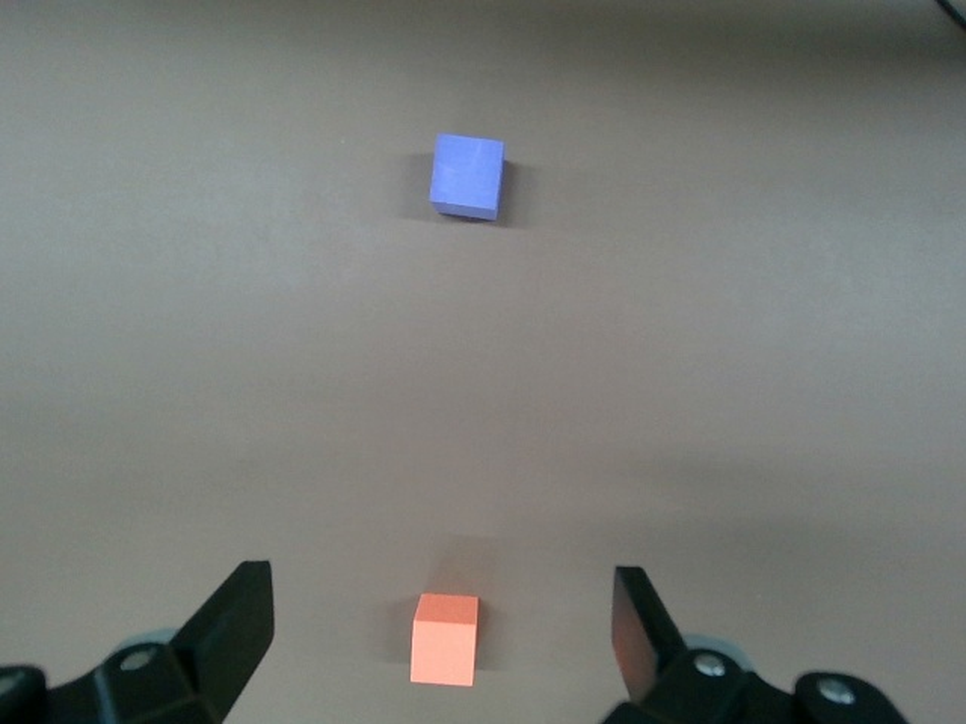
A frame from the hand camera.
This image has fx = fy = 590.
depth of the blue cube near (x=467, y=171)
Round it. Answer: About 0.52 meters.
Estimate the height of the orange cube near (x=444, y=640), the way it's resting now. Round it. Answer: About 0.06 meters.
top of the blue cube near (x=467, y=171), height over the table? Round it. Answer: About 0.06 meters.
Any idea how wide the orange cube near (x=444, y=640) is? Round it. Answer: About 0.06 meters.
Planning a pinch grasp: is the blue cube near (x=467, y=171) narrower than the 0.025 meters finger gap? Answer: Nope.
